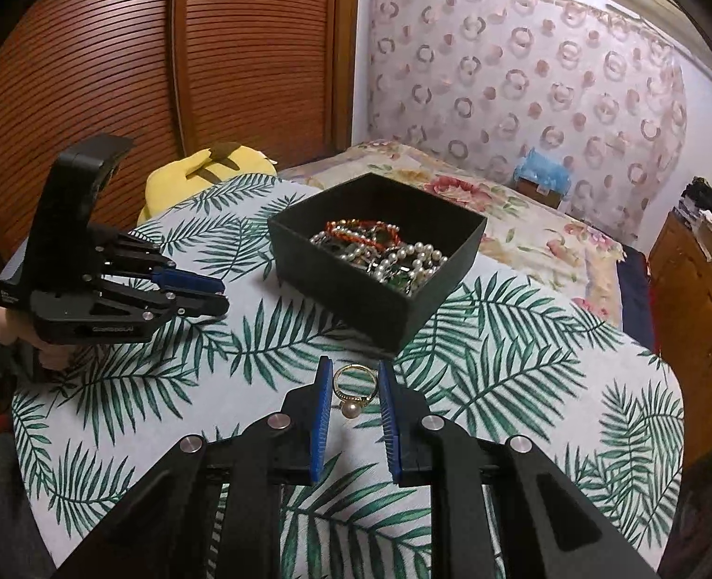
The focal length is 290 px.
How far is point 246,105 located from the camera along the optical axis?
824 millimetres

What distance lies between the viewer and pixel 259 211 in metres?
0.330

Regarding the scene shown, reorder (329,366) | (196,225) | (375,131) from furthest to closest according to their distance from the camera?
(375,131), (196,225), (329,366)

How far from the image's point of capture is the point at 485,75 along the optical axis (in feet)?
4.459

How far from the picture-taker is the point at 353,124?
2079 millimetres

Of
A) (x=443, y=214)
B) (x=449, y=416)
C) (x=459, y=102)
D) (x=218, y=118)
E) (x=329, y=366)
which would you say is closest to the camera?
(x=329, y=366)

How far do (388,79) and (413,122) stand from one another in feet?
1.302

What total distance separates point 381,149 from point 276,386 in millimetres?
1323

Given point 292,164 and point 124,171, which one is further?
point 292,164

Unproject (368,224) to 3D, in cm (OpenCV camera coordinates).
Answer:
(1.2, -6.2, 27.1)

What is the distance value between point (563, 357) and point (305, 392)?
20.8 centimetres

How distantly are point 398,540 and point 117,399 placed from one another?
0.689ft

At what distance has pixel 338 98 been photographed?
1.202 m

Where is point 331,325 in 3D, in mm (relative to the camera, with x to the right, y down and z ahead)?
(-18, 26, 209)

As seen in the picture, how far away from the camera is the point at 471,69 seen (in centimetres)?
138.6

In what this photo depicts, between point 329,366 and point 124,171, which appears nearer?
point 329,366

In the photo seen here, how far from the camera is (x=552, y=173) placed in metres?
1.435

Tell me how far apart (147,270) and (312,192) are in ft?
0.769

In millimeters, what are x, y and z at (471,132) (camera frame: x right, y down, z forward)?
(797, -1091, 1671)

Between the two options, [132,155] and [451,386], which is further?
[132,155]

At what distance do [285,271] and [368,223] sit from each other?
93 mm

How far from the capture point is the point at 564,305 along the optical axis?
0.221 metres

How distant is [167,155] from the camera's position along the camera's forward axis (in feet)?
2.314
